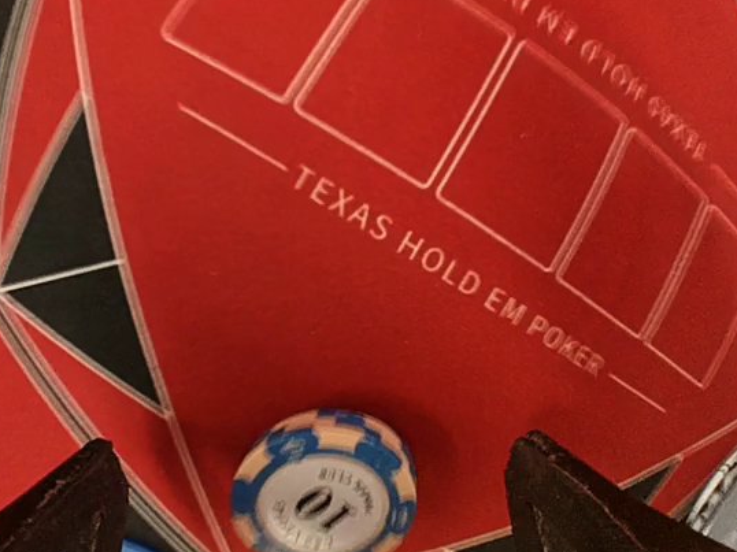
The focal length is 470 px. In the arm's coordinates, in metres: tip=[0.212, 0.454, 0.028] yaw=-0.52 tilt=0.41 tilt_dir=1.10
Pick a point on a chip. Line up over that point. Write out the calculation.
Chip: pixel (325, 485)
Spot straight below the gripper: (316, 467)
Offset right in the image ≈ 0.003 m
Offset up in the image ≈ -0.001 m
Image right, in the arm's axes = (cos(yaw), sin(yaw)) = (cos(-0.52), sin(-0.52)) = (0.868, -0.497)
Image up, in the arm's axes = (-sin(yaw), cos(yaw)) = (0.497, 0.868)
Move = offset right * image right + offset up * image up = 0.003 * (0.868, -0.497) + (-0.001) * (0.497, 0.868) = (0.002, -0.002) m
Goal = tip + move = (0.212, 0.454) + (0.002, -0.002) = (0.214, 0.452) m
Distance to move = sqrt(0.002^2 + (-0.002)^2) = 0.003 m
Lined up before the move (within 0.02 m)? 0.003 < 0.02, so yes
